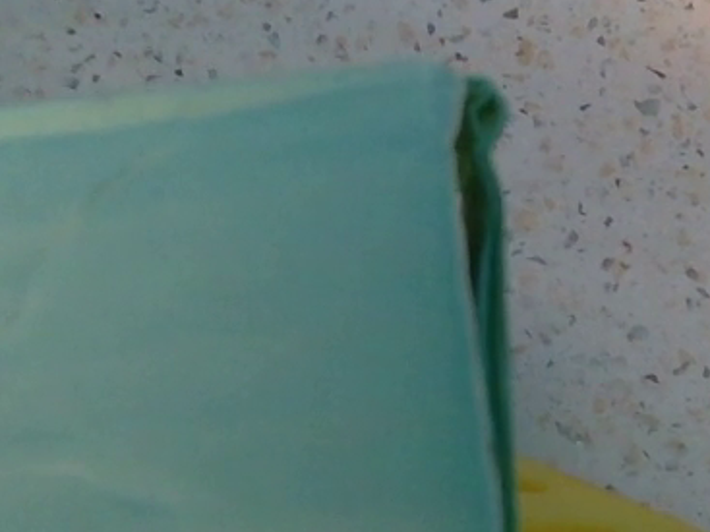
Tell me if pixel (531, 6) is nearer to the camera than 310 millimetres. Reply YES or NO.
YES
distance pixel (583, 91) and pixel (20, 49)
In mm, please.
~116 millimetres
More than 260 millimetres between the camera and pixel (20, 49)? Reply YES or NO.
NO
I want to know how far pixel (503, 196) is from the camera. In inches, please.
~5.5 inches
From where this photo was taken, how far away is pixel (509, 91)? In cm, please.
~14.3 centimetres
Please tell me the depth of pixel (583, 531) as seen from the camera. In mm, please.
~71 millimetres
